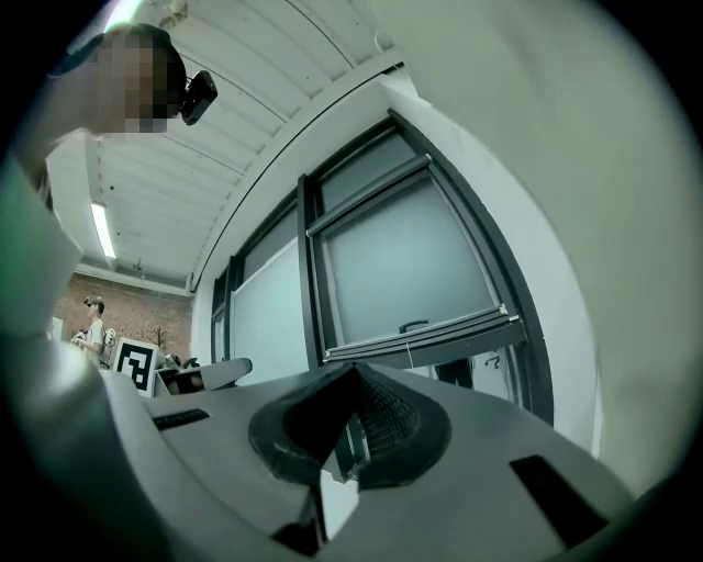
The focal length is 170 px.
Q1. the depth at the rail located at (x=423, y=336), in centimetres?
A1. I'd say 58.1 cm.

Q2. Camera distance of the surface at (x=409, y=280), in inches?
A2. Roughly 28.1 in from the viewpoint.

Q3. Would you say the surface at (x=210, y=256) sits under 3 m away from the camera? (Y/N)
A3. Y

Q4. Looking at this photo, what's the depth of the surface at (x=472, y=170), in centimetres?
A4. Estimated at 42.9 cm.

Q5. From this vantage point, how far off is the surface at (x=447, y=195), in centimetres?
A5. 62.6 cm from the camera.

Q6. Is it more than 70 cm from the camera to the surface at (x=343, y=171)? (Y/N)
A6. Y

